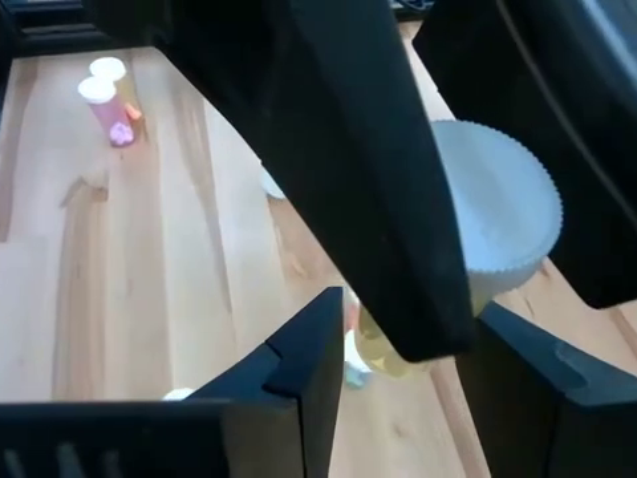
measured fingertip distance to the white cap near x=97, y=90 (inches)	14.4
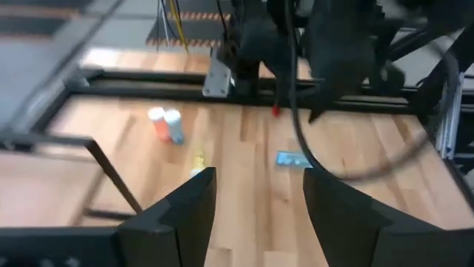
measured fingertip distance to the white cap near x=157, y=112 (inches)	12.7
